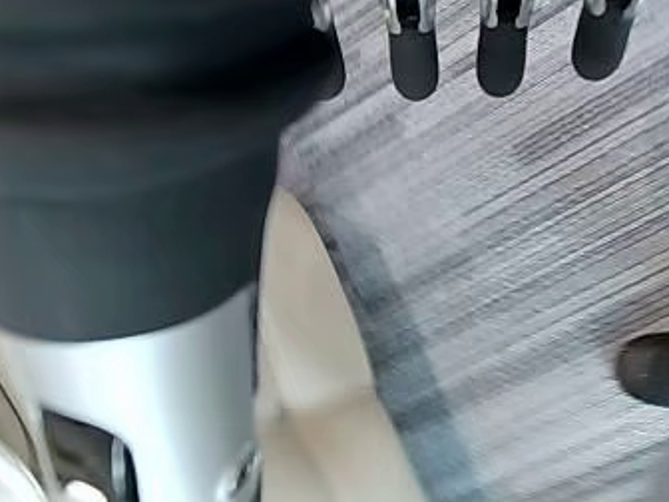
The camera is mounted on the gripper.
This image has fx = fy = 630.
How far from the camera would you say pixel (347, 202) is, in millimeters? 681 millimeters.
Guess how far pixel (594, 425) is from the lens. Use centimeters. The depth is 58.6 centimeters.
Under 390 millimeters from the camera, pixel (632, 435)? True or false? false
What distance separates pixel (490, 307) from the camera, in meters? Looks like 0.621 meters.
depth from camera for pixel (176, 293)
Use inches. The depth is 2.6 inches.
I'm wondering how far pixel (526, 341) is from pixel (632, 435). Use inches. About 4.9 inches.
